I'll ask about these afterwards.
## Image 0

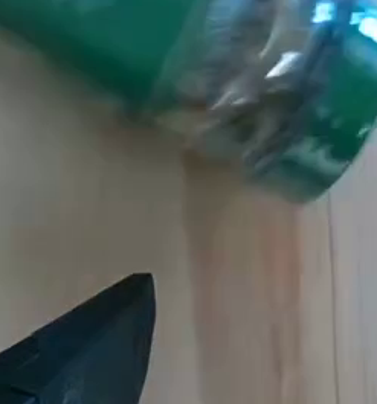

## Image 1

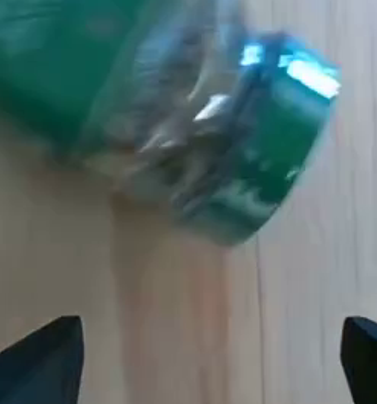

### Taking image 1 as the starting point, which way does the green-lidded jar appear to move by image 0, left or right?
right

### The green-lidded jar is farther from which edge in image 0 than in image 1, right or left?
left

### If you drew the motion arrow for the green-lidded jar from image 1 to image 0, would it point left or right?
right

